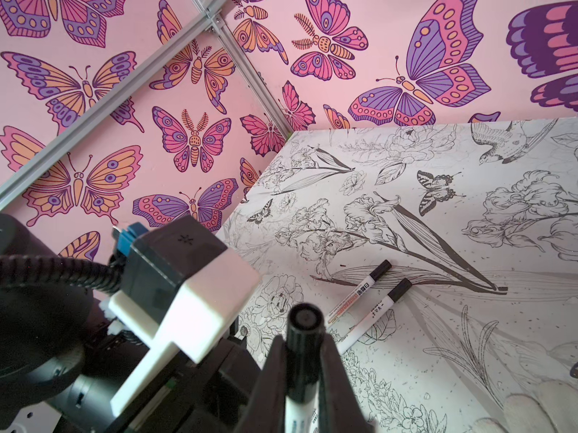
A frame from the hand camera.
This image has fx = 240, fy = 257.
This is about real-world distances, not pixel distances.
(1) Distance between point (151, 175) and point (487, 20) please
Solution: 75.5 cm.
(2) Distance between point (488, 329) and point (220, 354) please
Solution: 28.5 cm.
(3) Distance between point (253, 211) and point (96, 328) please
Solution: 52.5 cm.
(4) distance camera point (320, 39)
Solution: 52.4 cm.
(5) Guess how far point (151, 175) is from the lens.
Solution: 67.8 cm.
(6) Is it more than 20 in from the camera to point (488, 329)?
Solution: No.
